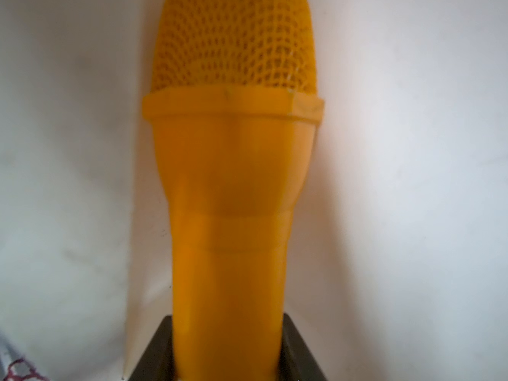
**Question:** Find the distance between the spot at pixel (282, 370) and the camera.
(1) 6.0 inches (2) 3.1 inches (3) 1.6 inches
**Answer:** (2)

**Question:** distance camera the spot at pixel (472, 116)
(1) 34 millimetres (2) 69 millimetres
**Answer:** (2)

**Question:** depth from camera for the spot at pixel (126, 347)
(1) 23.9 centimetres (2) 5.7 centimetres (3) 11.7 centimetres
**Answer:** (3)

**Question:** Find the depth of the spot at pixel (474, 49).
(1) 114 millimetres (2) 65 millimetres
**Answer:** (2)

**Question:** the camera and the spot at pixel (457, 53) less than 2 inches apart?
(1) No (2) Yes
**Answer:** (1)

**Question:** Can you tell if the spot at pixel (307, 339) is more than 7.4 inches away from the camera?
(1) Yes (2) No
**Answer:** (2)

